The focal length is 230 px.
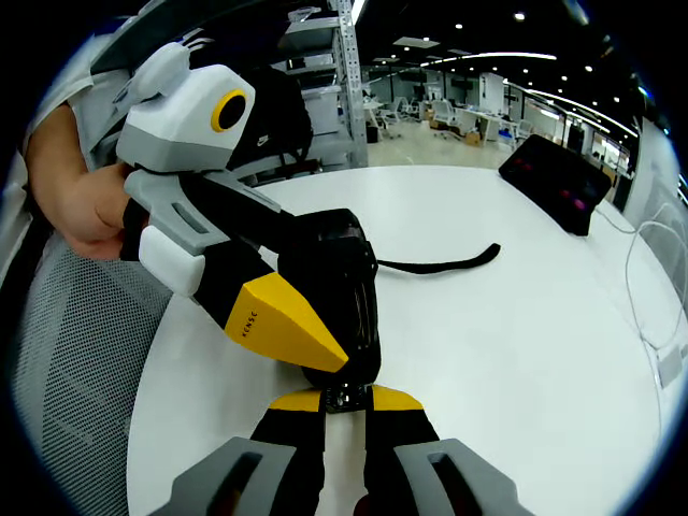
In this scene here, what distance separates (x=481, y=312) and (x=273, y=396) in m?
0.170

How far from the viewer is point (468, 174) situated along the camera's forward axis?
37.1 cm

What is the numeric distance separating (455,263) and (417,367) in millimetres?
107

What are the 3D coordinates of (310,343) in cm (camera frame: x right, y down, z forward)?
(-1.4, 2.6, 8.1)

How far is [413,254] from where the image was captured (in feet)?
0.716

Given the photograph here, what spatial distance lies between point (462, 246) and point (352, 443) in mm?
210

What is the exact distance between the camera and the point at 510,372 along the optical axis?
0.121 meters

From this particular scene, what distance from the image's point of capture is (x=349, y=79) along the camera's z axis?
1.872 feet

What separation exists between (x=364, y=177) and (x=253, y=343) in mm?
358

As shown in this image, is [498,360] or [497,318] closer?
[498,360]

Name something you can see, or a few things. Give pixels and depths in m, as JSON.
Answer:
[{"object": "case", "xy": [342, 290], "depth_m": 0.097}]

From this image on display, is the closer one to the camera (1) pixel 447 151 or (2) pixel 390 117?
(1) pixel 447 151

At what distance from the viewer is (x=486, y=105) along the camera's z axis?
3.339m

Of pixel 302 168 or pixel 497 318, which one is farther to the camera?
pixel 302 168

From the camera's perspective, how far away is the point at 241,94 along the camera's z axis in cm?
8.2

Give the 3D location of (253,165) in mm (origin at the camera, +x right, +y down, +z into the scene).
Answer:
(-377, -439, 788)

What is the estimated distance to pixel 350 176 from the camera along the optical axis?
1.253ft

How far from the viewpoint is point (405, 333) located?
6.22 inches
